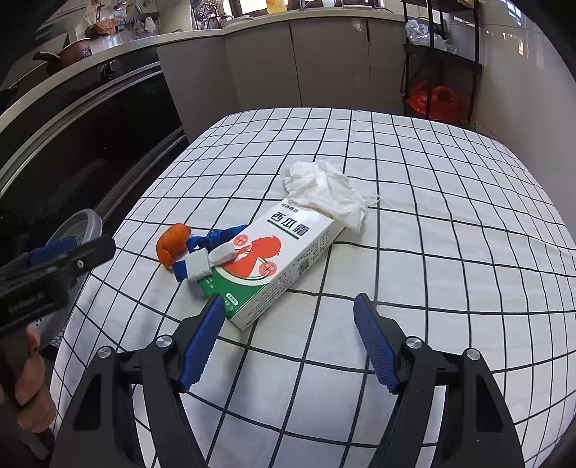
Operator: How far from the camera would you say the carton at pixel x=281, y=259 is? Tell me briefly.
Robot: About 0.143 metres from the camera.
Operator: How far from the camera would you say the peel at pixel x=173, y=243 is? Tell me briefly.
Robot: About 0.184 metres from the camera.
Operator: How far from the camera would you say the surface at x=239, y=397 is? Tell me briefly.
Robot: About 0.113 metres from the camera.
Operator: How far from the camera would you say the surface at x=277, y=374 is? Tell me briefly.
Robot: About 0.121 metres from the camera.
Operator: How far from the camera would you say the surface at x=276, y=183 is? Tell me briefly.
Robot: About 0.244 metres from the camera.
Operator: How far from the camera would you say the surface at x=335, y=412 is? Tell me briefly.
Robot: About 0.100 metres from the camera.
